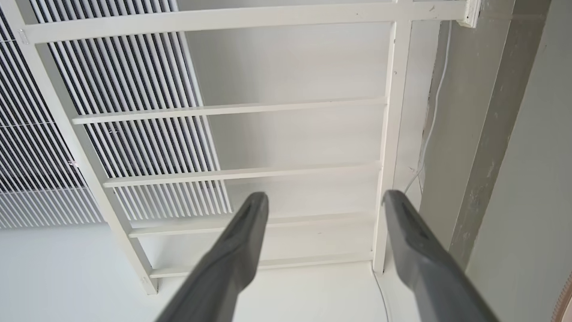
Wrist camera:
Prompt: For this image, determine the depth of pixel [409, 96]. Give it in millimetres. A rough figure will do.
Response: 936

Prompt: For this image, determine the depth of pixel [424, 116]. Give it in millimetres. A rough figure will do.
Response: 965

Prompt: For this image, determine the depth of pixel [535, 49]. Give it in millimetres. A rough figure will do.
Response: 518

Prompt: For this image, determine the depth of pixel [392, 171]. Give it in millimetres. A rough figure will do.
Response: 822

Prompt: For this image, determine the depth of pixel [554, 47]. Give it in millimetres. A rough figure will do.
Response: 479

